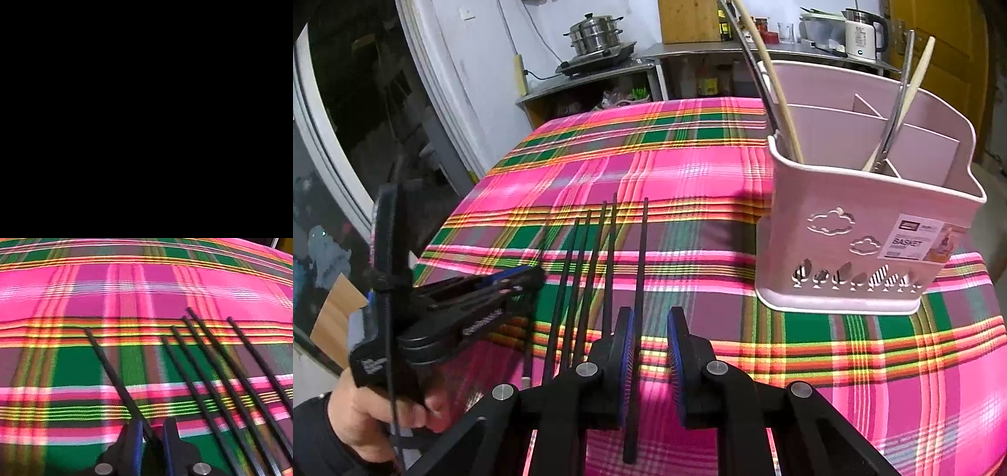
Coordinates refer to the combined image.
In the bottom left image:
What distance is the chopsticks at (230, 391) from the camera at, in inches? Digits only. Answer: 6.0
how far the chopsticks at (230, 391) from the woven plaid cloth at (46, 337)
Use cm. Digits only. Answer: 14.5
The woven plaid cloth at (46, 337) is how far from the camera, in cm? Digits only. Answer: 16.7
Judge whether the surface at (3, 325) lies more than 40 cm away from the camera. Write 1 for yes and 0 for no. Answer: 0
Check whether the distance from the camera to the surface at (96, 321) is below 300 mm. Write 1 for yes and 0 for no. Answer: 1
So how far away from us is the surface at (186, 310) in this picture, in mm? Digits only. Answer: 210
